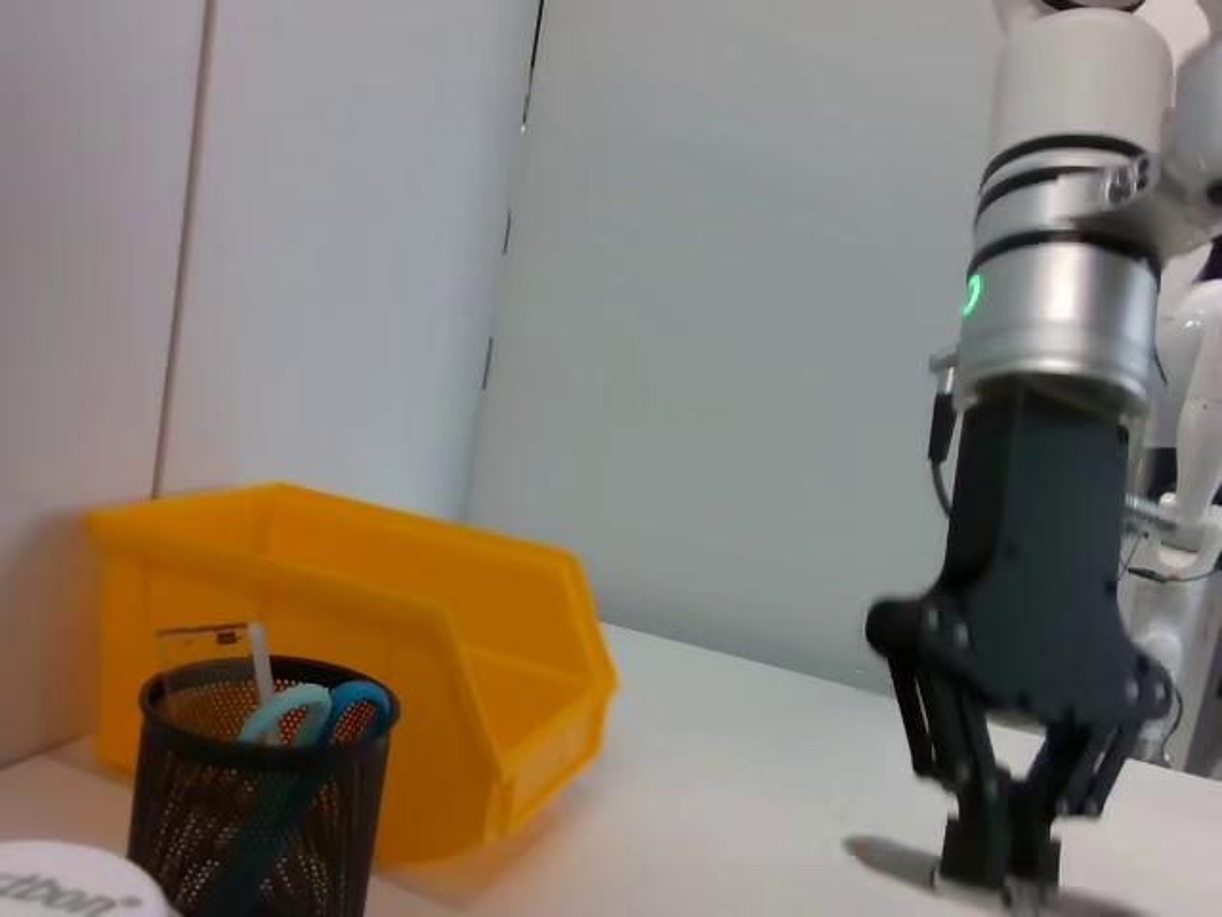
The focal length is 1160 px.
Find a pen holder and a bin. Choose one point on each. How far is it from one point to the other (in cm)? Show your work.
Pen holder: at (258, 793), depth ≈ 35.7 cm
Bin: at (382, 631), depth ≈ 47.4 cm
Difference in the image plane ≈ 3.6 cm
Depth difference = 47.4 - 35.7 = 11.7 cm
Straight-line distance = √(difference in the image plane² + depth difference²) = √(3.6² + 11.7²) = 12.2 cm
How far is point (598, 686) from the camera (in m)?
0.57
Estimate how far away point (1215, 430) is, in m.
1.75
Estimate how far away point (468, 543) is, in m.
0.60
